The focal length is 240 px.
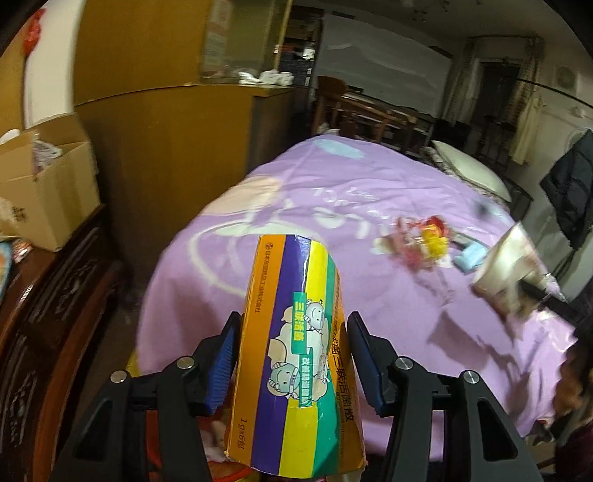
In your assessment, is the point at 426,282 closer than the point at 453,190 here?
Yes

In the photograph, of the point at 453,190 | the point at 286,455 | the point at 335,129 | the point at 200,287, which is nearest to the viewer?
the point at 286,455

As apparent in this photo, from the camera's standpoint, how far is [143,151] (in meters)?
0.440

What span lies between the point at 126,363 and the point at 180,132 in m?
0.670

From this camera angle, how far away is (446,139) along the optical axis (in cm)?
261.8

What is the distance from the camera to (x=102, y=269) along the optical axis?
1.629ft

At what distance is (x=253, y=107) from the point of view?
0.402 meters

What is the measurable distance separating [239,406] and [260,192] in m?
0.330

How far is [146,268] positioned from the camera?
660 millimetres

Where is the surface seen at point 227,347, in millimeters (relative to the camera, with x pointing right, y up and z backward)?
(-28, -42, -86)

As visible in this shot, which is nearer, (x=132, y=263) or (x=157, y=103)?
(x=157, y=103)

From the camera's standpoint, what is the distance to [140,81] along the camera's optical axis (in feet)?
1.111

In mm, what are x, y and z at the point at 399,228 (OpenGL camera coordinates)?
(148, 20, -321)

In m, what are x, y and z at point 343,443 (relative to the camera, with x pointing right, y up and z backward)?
(0.018, -0.075, -0.064)

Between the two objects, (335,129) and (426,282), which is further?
(335,129)

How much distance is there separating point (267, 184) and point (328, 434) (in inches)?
14.73

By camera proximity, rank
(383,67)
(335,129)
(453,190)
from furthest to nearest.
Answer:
(383,67) > (335,129) > (453,190)

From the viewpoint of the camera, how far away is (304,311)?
95mm

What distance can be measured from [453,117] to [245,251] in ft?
11.314

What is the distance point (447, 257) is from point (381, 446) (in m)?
0.299

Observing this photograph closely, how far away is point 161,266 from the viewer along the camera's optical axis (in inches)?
10.01

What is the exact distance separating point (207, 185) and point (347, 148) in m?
0.435

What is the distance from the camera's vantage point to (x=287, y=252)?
11.1 centimetres
